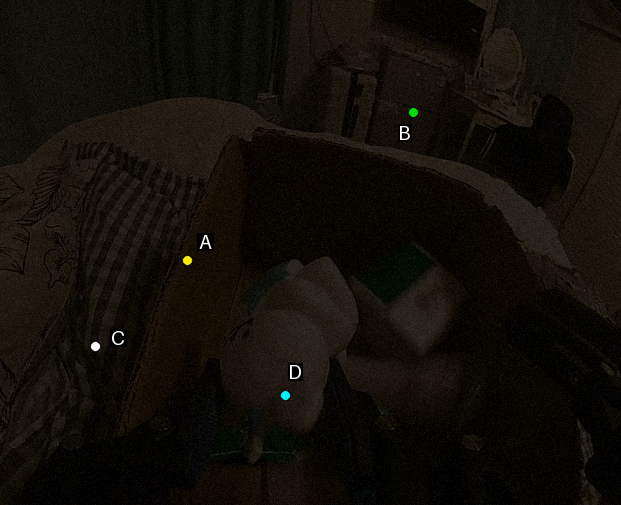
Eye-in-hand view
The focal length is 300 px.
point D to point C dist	7.0 in
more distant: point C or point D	Point C
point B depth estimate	63.2 in
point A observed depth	4.9 in
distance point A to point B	72.8 in
